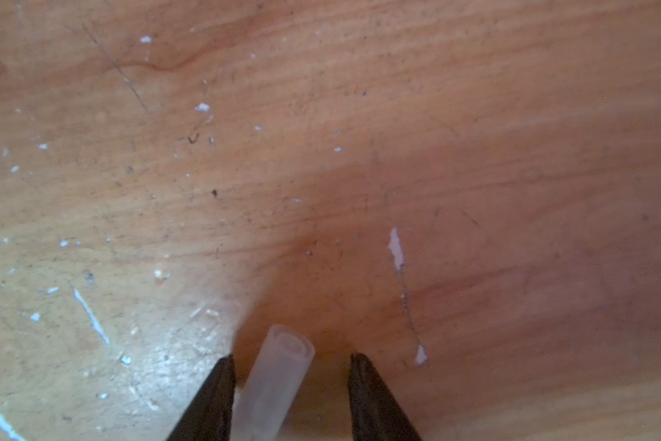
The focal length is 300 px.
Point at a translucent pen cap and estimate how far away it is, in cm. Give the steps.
Location: (286, 354)
Edge pixels: (243, 388), (289, 409)
Span in pixels = sqrt((289 - 243)**2 + (409 - 388)**2) = 51 px
Physical span ~ 1.5 cm
Distance from the camera = focal length * physical span / span in pixels = 300 * 1.5 / 51 = 8.8 cm
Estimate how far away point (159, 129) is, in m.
0.096
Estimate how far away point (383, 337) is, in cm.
9.6
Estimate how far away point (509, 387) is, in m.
0.095
